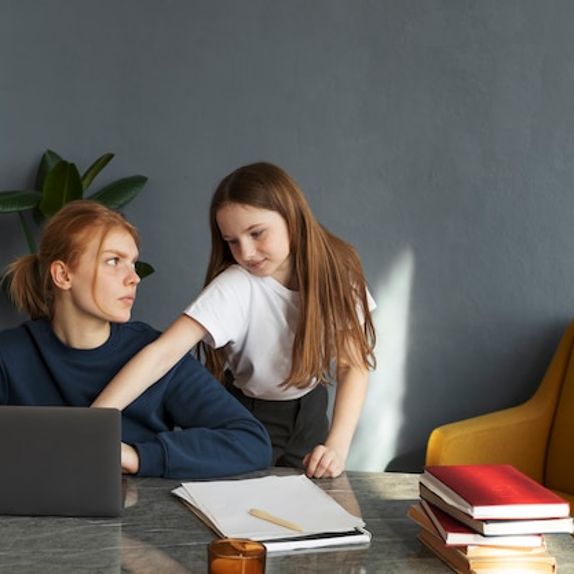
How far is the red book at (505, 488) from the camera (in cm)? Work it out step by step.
Edges: (422, 475), (569, 515)
Real size ≈ 22.1 cm
Size in pixels = sqrt((569 - 422)^2 + (515 - 475)^2) = 152 px
Focal length ≈ 990 px
Distance from the camera = focal length * real size / size in pixels = 990 * 22.1 / 152 = 143.9 cm
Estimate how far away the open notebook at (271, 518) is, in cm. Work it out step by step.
Edges: (172, 490), (370, 538)
Real size ≈ 32.3 cm
Size in pixels = sqrt((370 - 172)^2 + (538 - 490)^2) = 204 px
Distance from the camera = focal length * real size / size in pixels = 990 * 32.3 / 204 = 156.7 cm
